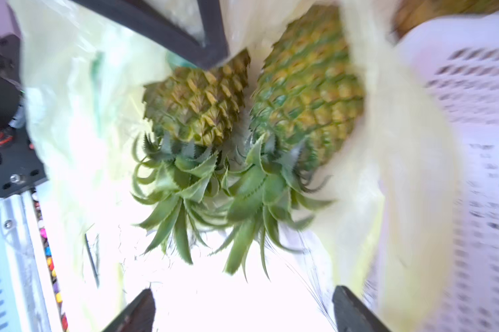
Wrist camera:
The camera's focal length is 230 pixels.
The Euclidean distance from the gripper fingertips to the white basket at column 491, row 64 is 243 millimetres.
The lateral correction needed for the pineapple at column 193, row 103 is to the left.
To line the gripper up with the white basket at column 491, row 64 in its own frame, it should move 189 millimetres right and 81 millimetres up.
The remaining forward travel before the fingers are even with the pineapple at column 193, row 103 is 124 millimetres.
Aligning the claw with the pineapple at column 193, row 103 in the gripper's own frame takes 43 millimetres left and 54 millimetres up.
